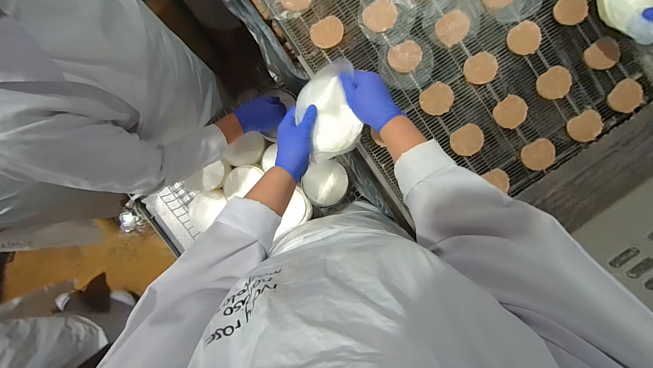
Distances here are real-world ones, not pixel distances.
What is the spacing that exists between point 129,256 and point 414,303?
188.7 centimetres

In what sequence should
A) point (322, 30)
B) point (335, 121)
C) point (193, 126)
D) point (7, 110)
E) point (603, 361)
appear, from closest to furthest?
point (603, 361) → point (7, 110) → point (335, 121) → point (322, 30) → point (193, 126)

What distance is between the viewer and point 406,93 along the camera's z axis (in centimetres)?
60.9

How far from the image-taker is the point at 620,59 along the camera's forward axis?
599 millimetres

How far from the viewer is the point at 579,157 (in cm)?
55.0

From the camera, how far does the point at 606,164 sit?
18.70 inches

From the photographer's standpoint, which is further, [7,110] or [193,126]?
[193,126]

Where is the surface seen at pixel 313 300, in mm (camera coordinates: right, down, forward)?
(-9, 78, 186)

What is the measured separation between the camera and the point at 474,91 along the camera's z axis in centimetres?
60.5

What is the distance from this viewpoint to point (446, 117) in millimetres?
609

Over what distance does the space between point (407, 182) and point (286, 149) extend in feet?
0.680

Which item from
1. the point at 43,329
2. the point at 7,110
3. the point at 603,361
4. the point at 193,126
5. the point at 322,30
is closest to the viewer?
the point at 603,361

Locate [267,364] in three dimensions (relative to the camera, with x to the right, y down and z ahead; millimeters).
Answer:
(-31, 94, 146)

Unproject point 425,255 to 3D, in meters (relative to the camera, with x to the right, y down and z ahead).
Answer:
(0.098, 0.071, 0.274)

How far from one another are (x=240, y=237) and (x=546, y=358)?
0.345 metres

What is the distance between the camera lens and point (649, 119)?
51.6 centimetres

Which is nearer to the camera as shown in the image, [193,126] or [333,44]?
[333,44]

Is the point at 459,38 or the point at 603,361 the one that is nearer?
the point at 603,361

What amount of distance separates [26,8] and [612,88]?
39.95 inches

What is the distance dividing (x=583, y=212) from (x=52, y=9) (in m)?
0.787

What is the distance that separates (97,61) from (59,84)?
2.55 inches

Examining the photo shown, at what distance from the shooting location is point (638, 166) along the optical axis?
42.7 centimetres

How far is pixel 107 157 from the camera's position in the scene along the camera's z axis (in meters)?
0.462
